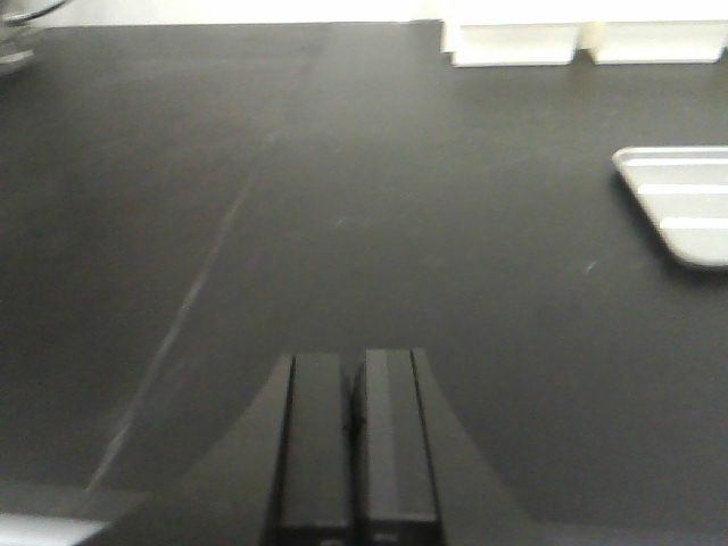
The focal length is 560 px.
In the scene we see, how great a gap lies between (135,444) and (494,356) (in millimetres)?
180

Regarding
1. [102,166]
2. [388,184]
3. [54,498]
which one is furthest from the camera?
[102,166]

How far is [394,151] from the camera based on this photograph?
0.488 meters

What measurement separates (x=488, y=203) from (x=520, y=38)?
0.970 feet

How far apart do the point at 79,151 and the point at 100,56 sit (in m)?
0.295

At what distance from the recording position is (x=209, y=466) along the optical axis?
7.9 centimetres

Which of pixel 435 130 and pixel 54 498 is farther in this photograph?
pixel 435 130

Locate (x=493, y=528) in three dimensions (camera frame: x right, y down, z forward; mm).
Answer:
(17, 33, 68)

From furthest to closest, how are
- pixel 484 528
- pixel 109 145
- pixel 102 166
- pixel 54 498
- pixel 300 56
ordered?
pixel 300 56 > pixel 109 145 > pixel 102 166 > pixel 54 498 > pixel 484 528

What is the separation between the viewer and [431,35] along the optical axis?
0.748m

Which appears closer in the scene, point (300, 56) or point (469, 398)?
point (469, 398)

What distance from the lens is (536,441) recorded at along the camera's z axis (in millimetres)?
253

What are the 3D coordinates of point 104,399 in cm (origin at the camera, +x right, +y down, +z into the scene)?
(-12.5, 7.5, 28.4)

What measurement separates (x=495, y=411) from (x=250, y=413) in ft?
0.649

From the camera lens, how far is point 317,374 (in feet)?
0.359

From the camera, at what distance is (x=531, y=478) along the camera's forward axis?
24.0cm

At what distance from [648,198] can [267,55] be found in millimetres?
496

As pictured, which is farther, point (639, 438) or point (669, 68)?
point (669, 68)

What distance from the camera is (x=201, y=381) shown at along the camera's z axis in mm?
291

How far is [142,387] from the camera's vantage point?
0.950ft

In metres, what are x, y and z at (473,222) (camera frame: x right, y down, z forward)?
(0.085, -0.019, 0.395)

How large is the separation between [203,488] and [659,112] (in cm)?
56.2

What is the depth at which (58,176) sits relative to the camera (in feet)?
1.566
